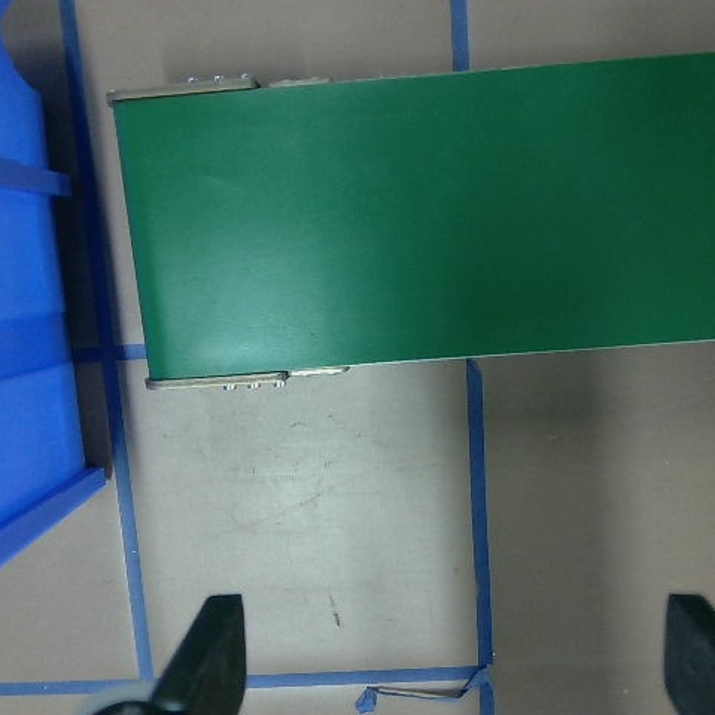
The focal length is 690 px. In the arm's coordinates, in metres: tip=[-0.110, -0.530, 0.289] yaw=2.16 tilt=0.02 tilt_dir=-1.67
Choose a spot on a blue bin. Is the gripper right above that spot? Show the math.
Blue bin: pixel (8, 472)
Spot straight below the gripper: (437, 402)
Error right in the image: about -0.235 m
Error up in the image: about -0.020 m
Image right, in the arm's axes = (cos(yaw), sin(yaw)) = (cos(2.16), sin(2.16)) = (-0.556, 0.831)
Image up, in the arm's axes = (-sin(yaw), cos(yaw)) = (-0.831, -0.556)
Move = error right * image right + error up * image up = -0.235 * (-0.556, 0.831) + (-0.020) * (-0.831, -0.556) = (0.147, -0.184) m
Goal = tip + move = (-0.110, -0.530) + (0.147, -0.184) = (0.037, -0.714) m
Distance to move = sqrt(0.147^2 + (-0.184)^2) = 0.236 m
Lined up (within 0.02 m)? 0.236 >= 0.02, so no
